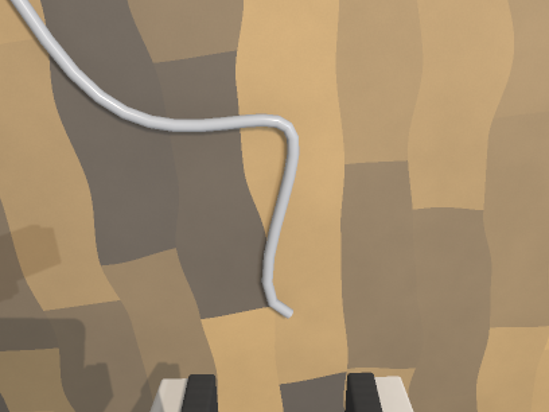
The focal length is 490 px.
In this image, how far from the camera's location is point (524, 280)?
285 mm

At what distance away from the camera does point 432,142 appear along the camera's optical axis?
9.68 inches

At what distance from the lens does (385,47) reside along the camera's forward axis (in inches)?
8.88

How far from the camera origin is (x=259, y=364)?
0.295 meters

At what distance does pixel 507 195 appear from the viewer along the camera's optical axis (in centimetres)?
26.2

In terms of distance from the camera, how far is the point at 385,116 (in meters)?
0.239

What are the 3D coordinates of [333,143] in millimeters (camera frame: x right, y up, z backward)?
(29, 31, -242)

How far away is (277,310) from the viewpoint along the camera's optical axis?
0.273 metres

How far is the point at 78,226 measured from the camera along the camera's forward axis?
0.820 ft

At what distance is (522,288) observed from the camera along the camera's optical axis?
288mm
